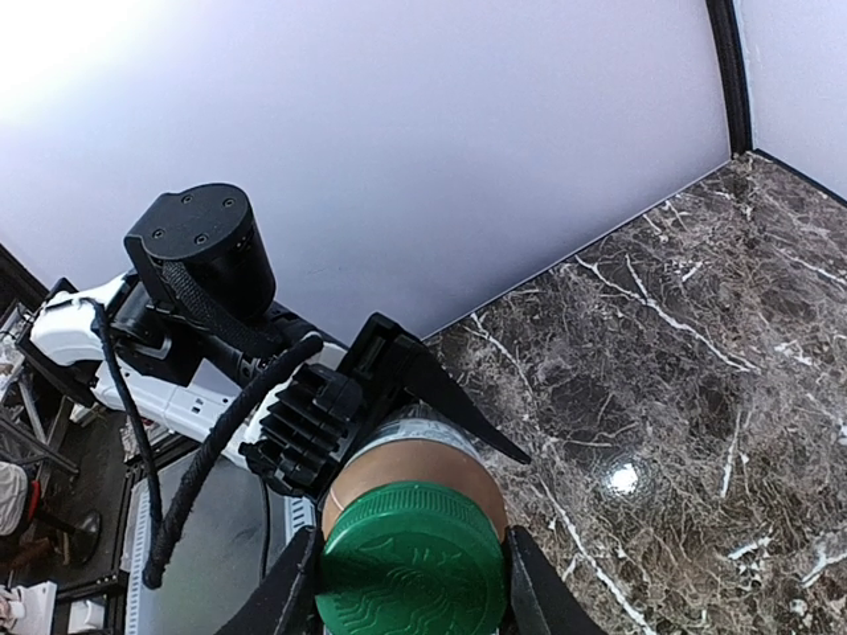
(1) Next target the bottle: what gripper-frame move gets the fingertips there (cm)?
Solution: right 0.0 centimetres, then up 1.5 centimetres, then back 0.5 centimetres
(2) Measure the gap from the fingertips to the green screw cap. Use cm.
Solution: about 1.2 centimetres
